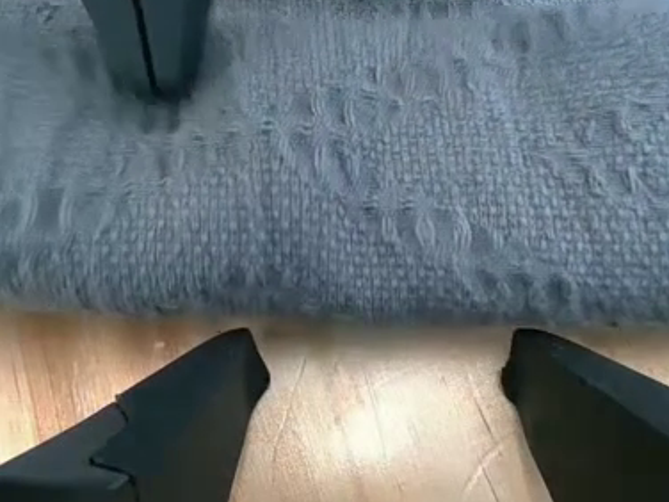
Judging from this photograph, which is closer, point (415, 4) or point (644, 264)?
point (644, 264)

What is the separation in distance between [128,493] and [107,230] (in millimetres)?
50

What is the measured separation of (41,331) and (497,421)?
0.09 m

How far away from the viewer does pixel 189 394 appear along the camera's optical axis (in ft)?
0.25

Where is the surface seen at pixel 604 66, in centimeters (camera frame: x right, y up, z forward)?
(5.2, 3.5, 11.0)

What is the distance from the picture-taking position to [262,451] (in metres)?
0.10

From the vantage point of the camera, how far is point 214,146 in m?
0.10

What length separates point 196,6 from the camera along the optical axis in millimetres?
104

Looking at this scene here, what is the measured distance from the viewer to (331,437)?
103mm

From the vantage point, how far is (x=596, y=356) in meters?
0.09

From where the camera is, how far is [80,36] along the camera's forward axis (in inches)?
4.83

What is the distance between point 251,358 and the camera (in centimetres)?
9.9

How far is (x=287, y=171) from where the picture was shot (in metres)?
0.10

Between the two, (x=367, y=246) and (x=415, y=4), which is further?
(x=415, y=4)

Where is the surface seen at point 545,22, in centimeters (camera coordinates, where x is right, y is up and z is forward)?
(4.3, 4.7, 11.8)

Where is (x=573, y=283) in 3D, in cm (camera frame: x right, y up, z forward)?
(3.7, -0.5, 8.9)

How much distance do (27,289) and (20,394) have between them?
26 mm

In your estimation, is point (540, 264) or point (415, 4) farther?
point (415, 4)

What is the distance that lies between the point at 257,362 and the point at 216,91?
5.2 centimetres

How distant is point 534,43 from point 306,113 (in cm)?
4.9

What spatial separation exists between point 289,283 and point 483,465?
1.86 inches
